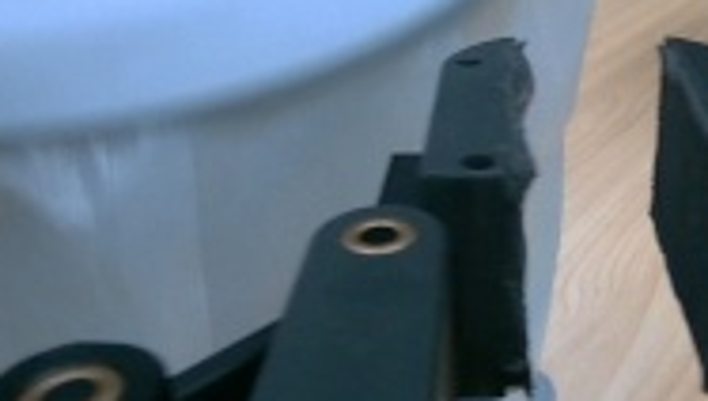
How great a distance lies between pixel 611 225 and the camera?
39.6 cm

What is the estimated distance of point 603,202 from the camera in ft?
1.34

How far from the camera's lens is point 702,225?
0.281 ft

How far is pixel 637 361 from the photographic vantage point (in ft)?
1.13

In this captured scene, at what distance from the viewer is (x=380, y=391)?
0.197 ft

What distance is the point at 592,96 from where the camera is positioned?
1.525 feet

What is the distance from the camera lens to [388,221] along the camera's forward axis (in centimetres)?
7.9

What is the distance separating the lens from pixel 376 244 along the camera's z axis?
0.08m
